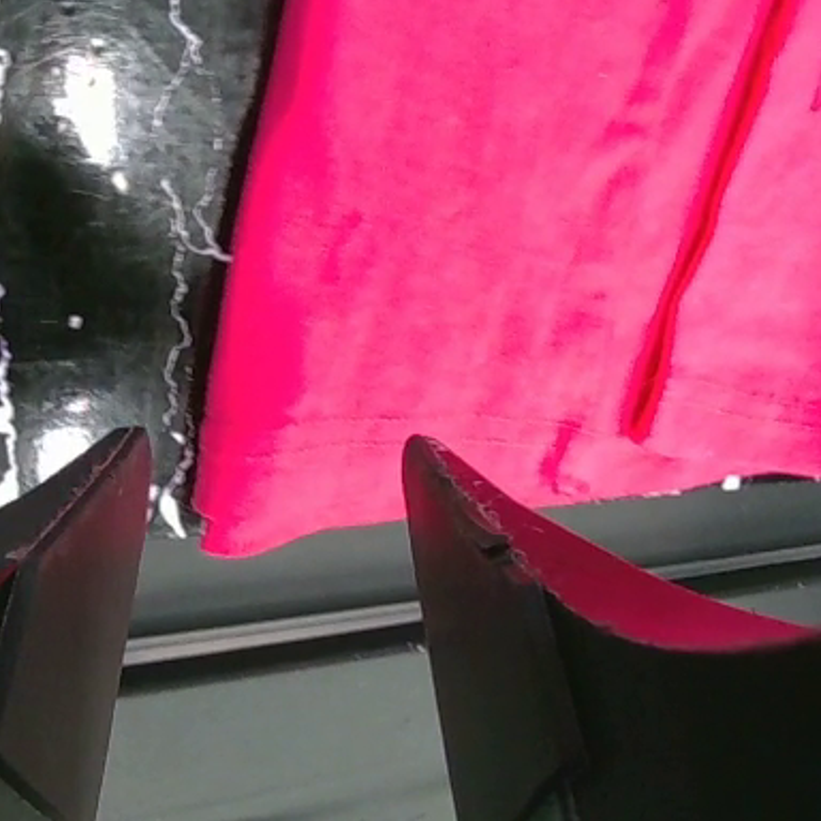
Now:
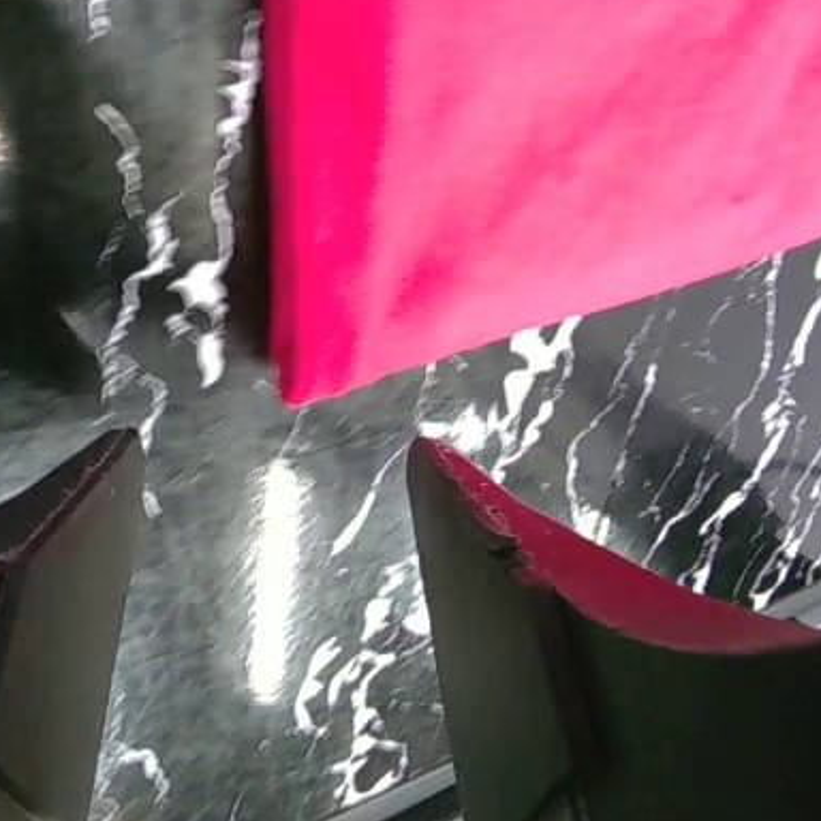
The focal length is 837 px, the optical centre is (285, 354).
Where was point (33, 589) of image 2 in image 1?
on the gripper
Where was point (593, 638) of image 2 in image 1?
on the gripper
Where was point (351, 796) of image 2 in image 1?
hidden
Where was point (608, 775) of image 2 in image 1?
on the gripper
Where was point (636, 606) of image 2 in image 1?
on the gripper
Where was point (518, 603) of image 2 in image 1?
on the gripper
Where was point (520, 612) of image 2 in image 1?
on the gripper
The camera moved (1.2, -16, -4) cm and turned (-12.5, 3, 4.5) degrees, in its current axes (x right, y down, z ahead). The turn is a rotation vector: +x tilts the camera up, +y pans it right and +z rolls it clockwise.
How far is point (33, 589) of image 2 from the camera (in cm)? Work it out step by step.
In image 1: it moves with the camera, so can't triangulate
Depth ≈ 8.8 cm
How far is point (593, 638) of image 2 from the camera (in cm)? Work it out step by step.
In image 1: it moves with the camera, so can't triangulate
Depth ≈ 6.4 cm
